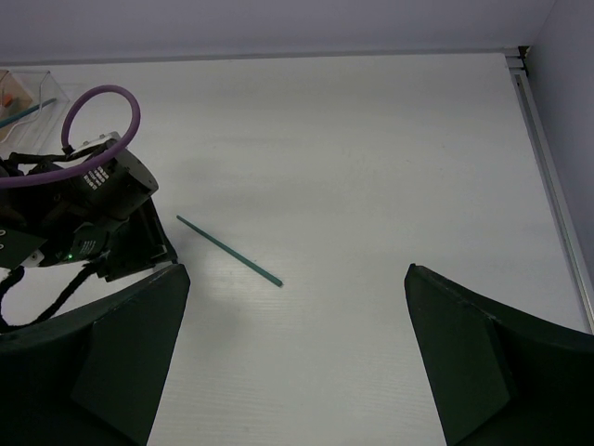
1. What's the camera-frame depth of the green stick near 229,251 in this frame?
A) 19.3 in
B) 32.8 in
A) 19.3 in
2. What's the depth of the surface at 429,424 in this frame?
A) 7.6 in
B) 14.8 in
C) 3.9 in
B) 14.8 in
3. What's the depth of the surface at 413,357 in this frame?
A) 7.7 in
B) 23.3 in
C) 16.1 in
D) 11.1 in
C) 16.1 in
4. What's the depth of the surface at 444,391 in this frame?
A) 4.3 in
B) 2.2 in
A) 4.3 in
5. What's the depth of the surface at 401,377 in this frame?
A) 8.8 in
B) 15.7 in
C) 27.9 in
B) 15.7 in
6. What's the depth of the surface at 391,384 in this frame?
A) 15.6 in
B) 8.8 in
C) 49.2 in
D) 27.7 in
A) 15.6 in
